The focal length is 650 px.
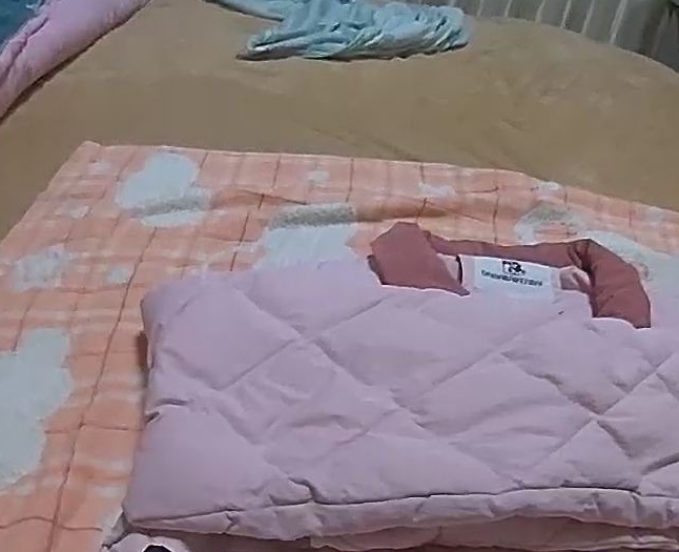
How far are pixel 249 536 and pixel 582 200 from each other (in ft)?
1.826

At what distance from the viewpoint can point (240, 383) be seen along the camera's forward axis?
345 millimetres

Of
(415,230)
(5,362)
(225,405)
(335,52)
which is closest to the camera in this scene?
(225,405)

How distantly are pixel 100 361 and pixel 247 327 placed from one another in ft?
0.436

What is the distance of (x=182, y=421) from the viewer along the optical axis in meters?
0.320

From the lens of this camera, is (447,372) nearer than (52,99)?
Yes

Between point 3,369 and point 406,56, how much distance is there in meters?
0.926

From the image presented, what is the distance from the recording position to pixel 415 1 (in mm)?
2590

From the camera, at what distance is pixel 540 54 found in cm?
133.7

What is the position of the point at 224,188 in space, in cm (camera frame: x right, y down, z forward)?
(-11.4, -8.7, 63.0)

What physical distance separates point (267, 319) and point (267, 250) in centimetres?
18.7

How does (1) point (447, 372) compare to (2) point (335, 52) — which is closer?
(1) point (447, 372)

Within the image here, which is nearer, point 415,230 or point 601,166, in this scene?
point 415,230

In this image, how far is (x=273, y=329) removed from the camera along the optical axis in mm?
377

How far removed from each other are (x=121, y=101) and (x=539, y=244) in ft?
1.930

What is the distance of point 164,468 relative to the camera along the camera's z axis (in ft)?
0.982

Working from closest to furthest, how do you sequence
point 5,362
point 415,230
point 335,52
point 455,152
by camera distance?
point 5,362 < point 415,230 < point 455,152 < point 335,52

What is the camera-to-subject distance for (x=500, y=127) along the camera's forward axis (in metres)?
0.893

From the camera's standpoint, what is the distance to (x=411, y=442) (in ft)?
1.020

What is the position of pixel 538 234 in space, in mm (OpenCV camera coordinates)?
(200, -45, 636)

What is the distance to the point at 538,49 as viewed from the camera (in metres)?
1.367

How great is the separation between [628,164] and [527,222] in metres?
0.325

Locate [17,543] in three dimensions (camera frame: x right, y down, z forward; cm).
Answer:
(-18.5, 13.7, 30.6)
